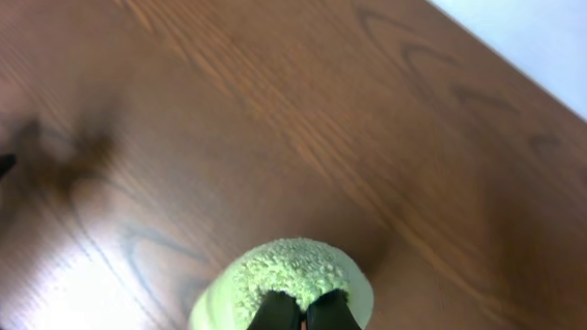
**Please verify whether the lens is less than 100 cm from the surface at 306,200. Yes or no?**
Yes.

